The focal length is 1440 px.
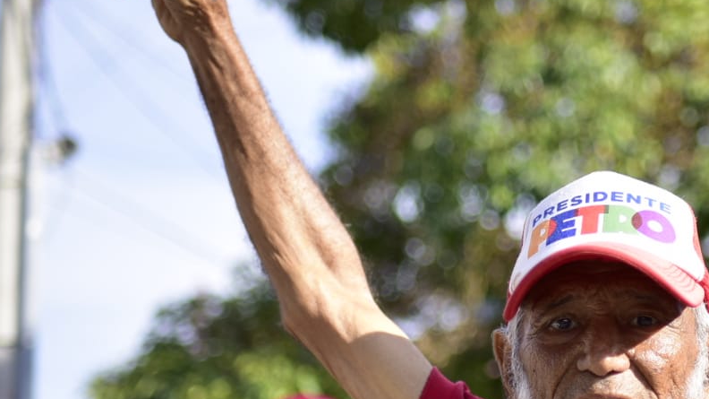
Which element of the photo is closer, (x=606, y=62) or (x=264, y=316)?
(x=606, y=62)

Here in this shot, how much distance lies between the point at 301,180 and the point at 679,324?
78cm

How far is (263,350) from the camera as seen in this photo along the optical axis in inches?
557

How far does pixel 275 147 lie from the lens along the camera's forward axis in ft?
8.07

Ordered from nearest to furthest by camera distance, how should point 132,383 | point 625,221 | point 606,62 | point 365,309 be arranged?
1. point 625,221
2. point 365,309
3. point 606,62
4. point 132,383

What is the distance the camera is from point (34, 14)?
8.90 m

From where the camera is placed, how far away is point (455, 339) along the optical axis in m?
14.0

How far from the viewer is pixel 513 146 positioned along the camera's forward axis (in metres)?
11.9

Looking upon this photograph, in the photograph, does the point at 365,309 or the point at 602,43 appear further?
the point at 602,43

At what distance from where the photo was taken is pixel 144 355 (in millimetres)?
14935

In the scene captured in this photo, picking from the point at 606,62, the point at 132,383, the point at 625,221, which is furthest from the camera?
the point at 132,383

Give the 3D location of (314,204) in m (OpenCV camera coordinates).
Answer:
(-0.07, 0.01, 2.48)

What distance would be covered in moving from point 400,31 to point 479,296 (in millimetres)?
2625

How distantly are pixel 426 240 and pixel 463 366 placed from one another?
1.27 metres

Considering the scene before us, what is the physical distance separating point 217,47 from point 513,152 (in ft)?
31.2

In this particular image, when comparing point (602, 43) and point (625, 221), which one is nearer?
point (625, 221)

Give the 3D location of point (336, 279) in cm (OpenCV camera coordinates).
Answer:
(-3, 14, 246)

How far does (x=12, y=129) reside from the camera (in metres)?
8.70

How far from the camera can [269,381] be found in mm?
13245

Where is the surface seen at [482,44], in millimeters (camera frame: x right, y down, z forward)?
(1125, -1367, 12659)

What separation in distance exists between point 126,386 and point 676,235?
13139mm

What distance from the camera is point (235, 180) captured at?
2463 millimetres

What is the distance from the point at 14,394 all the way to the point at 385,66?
6.19 m
